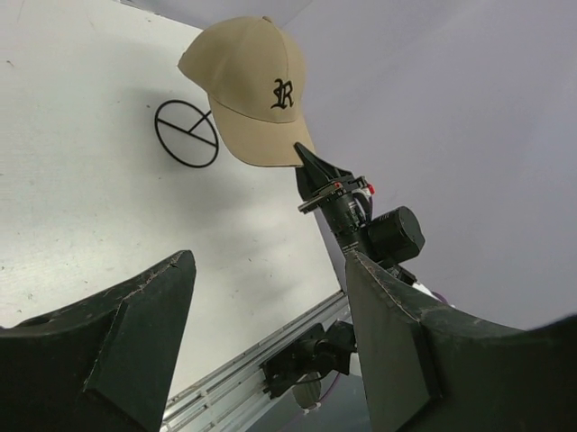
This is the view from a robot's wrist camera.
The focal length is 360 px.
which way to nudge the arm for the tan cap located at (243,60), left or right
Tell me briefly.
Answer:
Left, judging by the image.
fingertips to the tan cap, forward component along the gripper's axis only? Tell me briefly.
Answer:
15.6 inches in the pointing direction.
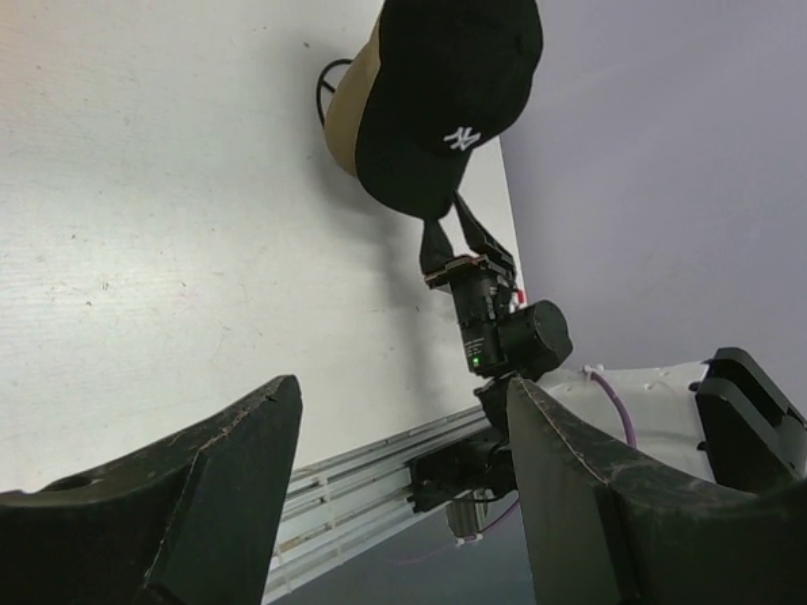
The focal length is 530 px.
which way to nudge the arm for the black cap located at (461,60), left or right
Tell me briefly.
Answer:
Right, judging by the image.
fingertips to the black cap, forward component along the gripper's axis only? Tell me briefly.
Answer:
17.1 inches in the pointing direction.
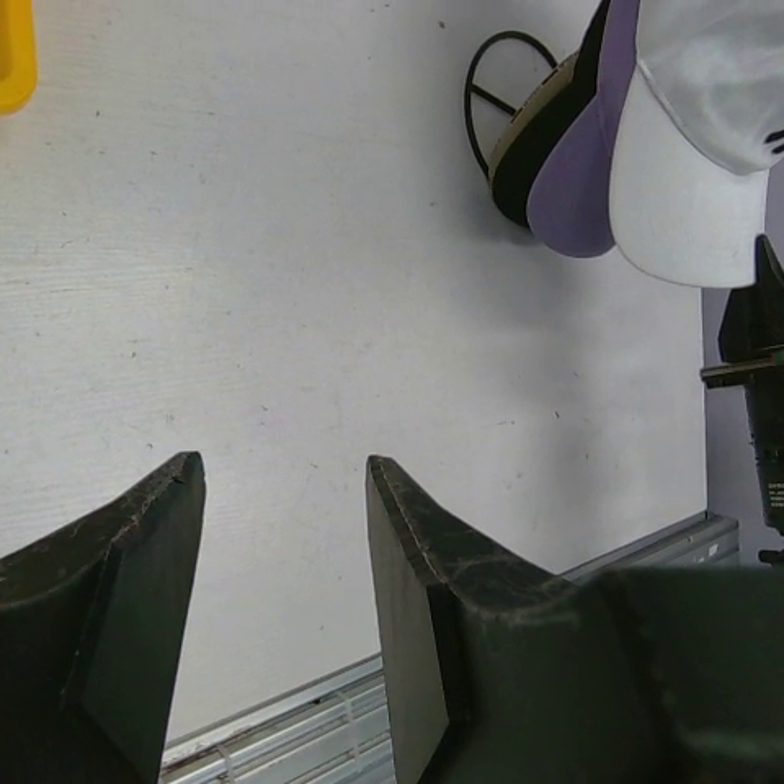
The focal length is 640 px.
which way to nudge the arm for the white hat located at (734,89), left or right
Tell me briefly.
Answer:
Right, judging by the image.
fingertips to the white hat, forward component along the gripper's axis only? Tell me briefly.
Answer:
10.8 inches in the pointing direction.
